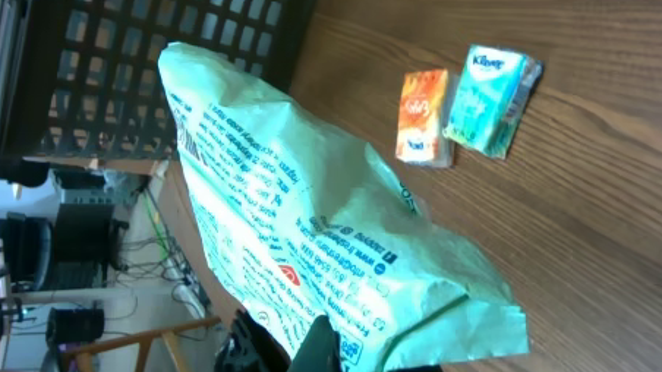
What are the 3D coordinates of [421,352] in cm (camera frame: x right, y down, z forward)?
(1.4, 2.6, 7.4)

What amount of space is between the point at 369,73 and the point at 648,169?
0.916ft

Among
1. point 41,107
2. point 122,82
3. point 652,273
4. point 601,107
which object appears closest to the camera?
point 652,273

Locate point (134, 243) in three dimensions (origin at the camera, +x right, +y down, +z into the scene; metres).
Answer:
(-1.396, 0.411, 3.569)

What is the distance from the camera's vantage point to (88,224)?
3810 mm

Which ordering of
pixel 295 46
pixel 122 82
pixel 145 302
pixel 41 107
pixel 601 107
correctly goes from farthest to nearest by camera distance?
pixel 145 302 → pixel 295 46 → pixel 122 82 → pixel 41 107 → pixel 601 107

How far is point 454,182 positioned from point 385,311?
1.029 ft

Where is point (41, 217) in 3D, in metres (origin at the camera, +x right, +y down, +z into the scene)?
(-2.140, 0.230, 3.770)

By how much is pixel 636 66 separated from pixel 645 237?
106mm

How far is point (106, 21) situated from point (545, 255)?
16.55 inches

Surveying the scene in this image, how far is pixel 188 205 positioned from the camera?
80.7 cm

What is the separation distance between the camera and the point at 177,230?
831 millimetres

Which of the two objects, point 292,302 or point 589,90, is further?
point 589,90

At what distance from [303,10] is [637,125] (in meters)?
0.405

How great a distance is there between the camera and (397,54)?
0.446 metres

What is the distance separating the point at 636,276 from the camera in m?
0.263

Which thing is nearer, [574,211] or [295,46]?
[574,211]

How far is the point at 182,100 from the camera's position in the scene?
0.124 metres

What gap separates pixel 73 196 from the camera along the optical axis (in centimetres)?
376.3

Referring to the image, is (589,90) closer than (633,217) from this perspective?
No

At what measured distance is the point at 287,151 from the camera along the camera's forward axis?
10.4cm

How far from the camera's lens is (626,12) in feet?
0.921

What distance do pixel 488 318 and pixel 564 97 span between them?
0.280 metres
